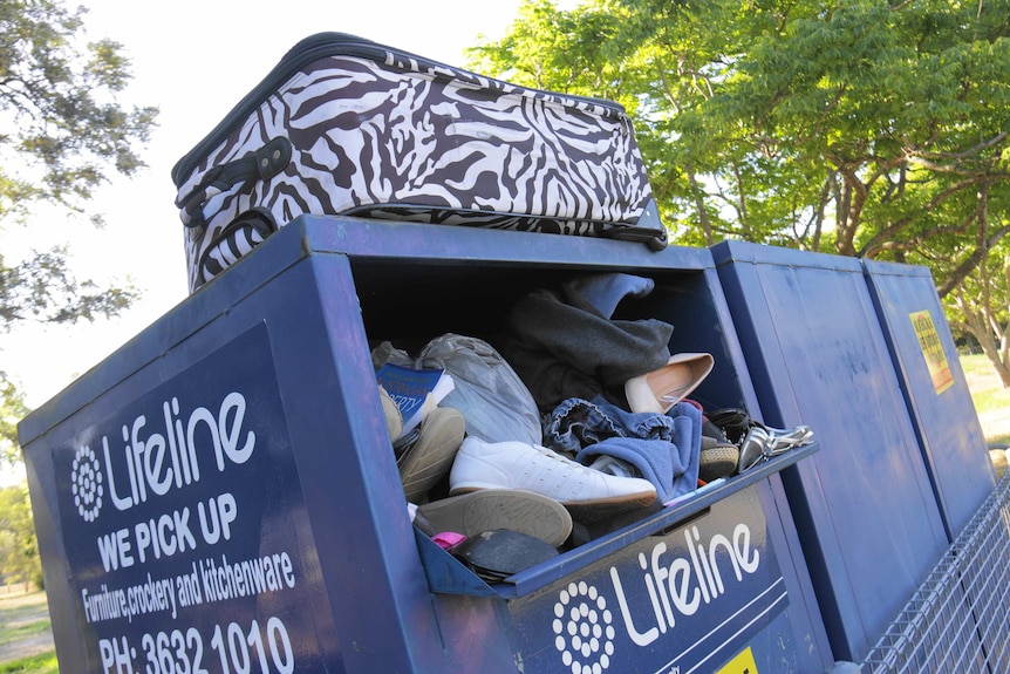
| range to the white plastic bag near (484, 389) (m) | 1.961 |
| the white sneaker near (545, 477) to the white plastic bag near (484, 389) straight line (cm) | 34.0 |
